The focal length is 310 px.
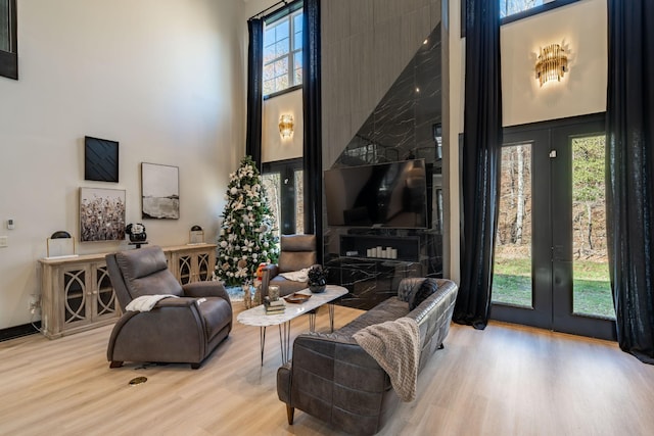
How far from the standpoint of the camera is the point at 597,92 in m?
3.38

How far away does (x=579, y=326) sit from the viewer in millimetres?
3520

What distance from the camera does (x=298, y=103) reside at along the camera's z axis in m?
6.01

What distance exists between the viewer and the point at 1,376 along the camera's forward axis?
285 centimetres

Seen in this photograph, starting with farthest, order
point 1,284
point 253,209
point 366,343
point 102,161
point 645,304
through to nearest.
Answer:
point 253,209, point 102,161, point 1,284, point 645,304, point 366,343

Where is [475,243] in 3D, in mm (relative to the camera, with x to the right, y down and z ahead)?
(1899, 326, 3982)

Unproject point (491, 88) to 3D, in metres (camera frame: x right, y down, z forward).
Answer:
(2.05, -1.62, 3.90)

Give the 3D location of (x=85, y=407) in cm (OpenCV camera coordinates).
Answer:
(-181, 143, 234)

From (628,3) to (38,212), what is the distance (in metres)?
7.13

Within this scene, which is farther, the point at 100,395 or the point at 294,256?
the point at 294,256

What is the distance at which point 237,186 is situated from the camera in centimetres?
593

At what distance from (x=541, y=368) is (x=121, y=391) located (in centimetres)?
366

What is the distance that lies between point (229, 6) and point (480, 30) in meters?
5.21

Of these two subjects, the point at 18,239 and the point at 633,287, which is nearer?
the point at 633,287

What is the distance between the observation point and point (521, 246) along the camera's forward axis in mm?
3875

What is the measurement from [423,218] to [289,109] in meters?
3.54

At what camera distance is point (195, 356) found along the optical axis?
2.86m

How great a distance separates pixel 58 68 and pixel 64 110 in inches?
21.7

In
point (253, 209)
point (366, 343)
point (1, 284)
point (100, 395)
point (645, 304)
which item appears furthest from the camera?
point (253, 209)

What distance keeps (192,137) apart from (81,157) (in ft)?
6.18

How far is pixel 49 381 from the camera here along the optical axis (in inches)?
108

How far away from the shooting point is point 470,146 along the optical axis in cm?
402

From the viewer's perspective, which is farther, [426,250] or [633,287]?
[426,250]
